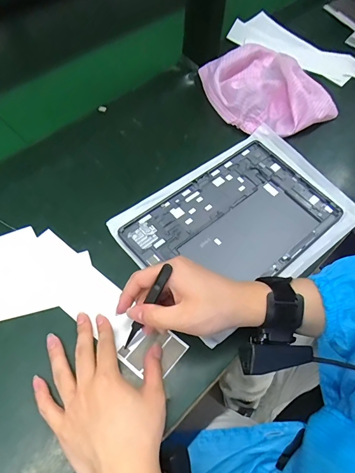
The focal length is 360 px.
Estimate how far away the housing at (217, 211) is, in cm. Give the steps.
Opposite edges: (143, 266), (290, 168)
Actual size ≈ 23.0 cm
Size in the image = √((290 - 143)² + (266 - 168)²) = 177 px
Distance from the camera = focal length · actual size / size in the image = 360 · 23.0 / 177 = 46.8 cm
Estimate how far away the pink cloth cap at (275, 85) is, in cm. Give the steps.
Opposite edges: (205, 95), (330, 96)
Actual size ≈ 20.3 cm
Size in the image = √((330 - 205)² + (96 - 95)²) = 125 px
Distance from the camera = focal length · actual size / size in the image = 360 · 20.3 / 125 = 58.5 cm
